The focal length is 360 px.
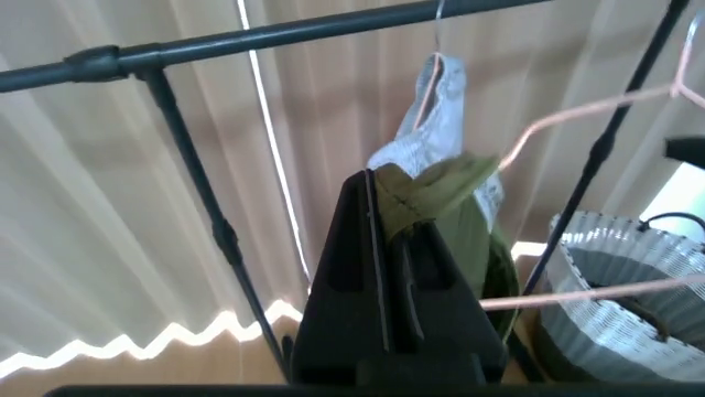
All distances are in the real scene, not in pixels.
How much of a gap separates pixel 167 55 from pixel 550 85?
87.1cm

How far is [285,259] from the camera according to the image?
118.3 cm

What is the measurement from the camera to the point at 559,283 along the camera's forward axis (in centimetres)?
100.2

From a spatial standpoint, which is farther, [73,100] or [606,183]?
[606,183]

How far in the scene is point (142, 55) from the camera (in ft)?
1.127

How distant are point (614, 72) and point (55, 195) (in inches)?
53.61

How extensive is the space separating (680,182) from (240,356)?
1.741 metres

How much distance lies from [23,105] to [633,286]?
152.4cm

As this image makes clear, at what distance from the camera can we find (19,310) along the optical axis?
3.525 ft

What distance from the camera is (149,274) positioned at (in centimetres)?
107.6

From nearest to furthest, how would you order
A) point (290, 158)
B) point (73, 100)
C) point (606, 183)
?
point (73, 100), point (290, 158), point (606, 183)

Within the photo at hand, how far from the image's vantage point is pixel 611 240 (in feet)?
3.403

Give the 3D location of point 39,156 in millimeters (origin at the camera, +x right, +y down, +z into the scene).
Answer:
(-627, -91, 726)

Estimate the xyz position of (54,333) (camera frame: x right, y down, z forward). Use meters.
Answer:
(-0.988, 0.450, 1.206)

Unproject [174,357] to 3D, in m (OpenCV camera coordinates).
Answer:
(-0.712, 0.651, 1.475)

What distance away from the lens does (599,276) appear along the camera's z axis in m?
1.076

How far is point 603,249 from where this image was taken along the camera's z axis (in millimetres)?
1048

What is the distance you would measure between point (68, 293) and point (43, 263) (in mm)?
165

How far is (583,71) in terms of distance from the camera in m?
0.861

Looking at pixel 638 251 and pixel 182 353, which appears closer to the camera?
pixel 638 251

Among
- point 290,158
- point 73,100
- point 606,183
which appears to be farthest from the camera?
point 606,183

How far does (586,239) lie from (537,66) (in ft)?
1.848
